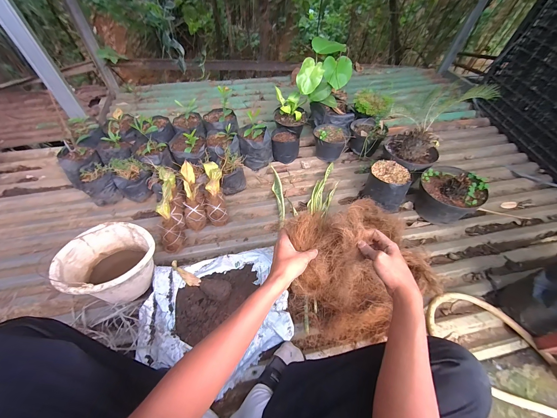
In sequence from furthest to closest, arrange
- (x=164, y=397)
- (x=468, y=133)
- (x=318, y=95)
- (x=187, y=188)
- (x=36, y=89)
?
(x=36, y=89), (x=468, y=133), (x=318, y=95), (x=187, y=188), (x=164, y=397)

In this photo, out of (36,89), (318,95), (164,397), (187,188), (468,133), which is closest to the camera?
(164,397)

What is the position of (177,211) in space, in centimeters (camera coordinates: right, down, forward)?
(-38.4, 1.0, 90.9)

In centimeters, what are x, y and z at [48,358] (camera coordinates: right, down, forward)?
(-35.1, 22.9, 36.5)

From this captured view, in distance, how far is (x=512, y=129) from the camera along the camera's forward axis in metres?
1.285

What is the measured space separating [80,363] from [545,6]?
6.771 feet

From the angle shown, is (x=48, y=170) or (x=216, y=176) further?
(x=48, y=170)

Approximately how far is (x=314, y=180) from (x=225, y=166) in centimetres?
40.5

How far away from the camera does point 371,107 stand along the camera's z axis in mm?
1156

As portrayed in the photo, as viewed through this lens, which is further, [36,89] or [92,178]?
[36,89]

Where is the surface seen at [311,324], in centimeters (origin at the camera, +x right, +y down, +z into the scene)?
(9.7, 33.9, 70.3)

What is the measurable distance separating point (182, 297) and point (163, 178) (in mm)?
439

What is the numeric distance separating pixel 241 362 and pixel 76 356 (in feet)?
1.156

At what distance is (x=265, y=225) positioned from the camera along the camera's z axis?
3.085 feet

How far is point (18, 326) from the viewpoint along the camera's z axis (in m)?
0.359

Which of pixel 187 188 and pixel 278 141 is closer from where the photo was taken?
pixel 187 188

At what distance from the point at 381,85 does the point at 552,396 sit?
1.676 m

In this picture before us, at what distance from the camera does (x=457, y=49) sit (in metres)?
1.729

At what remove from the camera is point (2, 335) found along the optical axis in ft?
1.129

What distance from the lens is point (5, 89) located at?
1449 millimetres

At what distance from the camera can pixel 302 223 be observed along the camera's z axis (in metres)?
0.495

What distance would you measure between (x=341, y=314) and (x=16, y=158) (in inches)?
64.22

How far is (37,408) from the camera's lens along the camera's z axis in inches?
13.73
